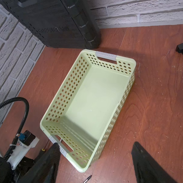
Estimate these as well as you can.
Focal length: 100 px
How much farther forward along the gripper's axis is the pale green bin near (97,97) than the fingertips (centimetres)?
26.3 centimetres or so.

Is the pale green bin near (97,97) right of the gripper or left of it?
Right, as far as I can tell.

